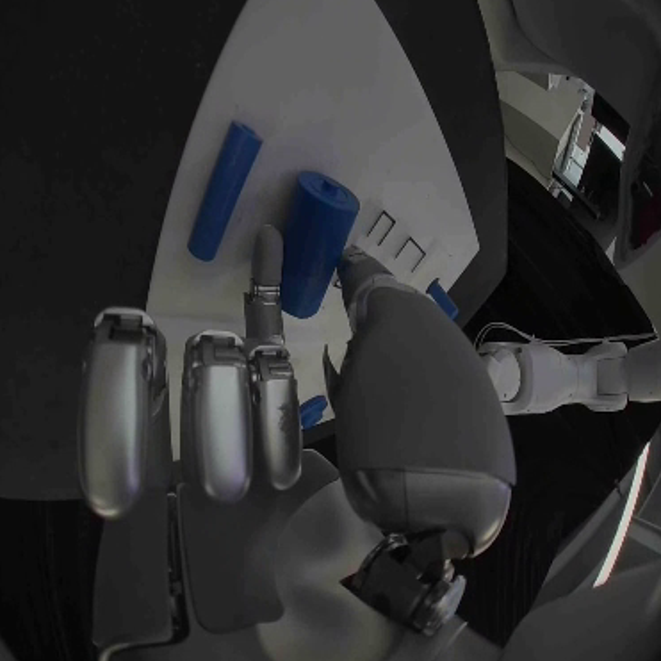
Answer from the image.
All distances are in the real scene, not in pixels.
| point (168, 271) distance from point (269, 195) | 6 cm |
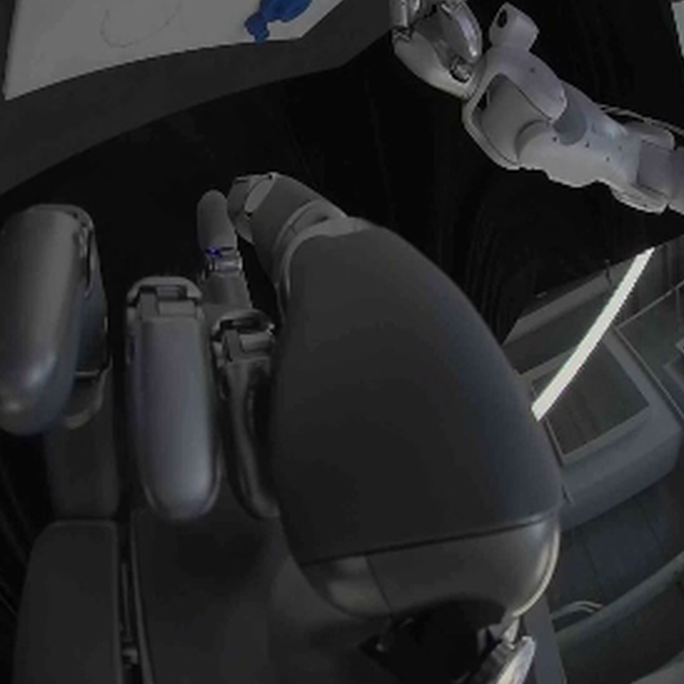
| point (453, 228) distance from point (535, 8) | 74 cm |
